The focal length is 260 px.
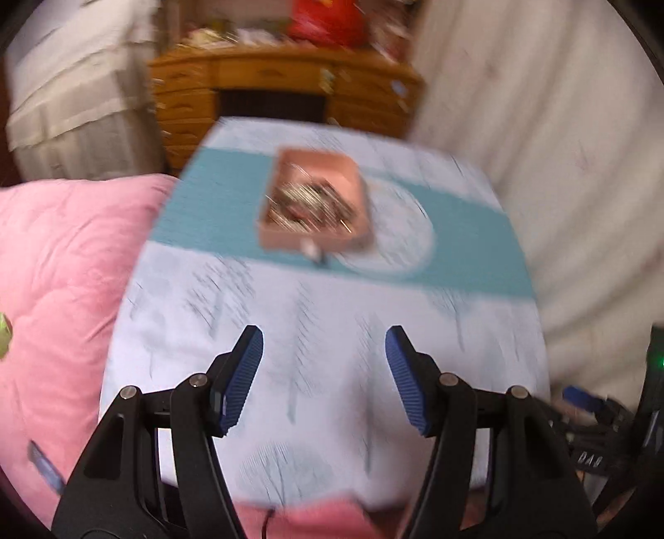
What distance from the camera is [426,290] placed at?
0.334 m

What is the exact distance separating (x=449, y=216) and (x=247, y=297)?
1.204 ft

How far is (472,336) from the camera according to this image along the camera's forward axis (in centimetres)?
30.5

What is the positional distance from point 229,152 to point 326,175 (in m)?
0.193

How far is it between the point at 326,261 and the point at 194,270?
176 mm

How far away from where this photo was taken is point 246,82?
82.9 cm

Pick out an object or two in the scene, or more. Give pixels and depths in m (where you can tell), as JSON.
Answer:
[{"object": "white patterned cloth", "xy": [332, 332], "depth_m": 0.288}, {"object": "pink quilt", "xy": [62, 282]}, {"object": "small pink open box", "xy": [316, 201], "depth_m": 0.337}, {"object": "wooden dresser", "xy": [282, 87], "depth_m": 0.857}]

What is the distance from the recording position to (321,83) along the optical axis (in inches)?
32.94

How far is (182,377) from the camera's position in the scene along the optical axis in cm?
23.1

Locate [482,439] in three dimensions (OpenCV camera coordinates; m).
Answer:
(0.208, 0.238, 0.228)

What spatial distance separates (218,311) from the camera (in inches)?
10.98

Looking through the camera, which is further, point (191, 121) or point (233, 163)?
point (191, 121)

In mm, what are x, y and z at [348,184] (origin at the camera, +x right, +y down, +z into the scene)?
(36, -120, 387)

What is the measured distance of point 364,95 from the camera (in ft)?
2.856

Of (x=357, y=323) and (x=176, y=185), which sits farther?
(x=176, y=185)

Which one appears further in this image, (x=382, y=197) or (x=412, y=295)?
(x=382, y=197)

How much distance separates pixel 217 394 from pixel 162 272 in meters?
0.291

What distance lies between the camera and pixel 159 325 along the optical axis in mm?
256
